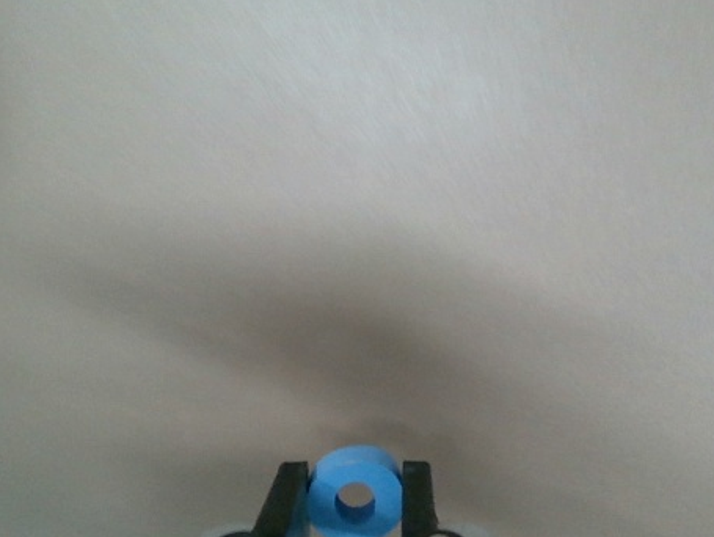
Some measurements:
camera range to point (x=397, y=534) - 220 mm
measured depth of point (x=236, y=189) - 206 mm
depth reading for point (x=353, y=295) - 211 mm
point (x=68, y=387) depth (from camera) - 217 mm
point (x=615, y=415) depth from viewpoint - 216 mm
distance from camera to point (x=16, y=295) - 212 mm
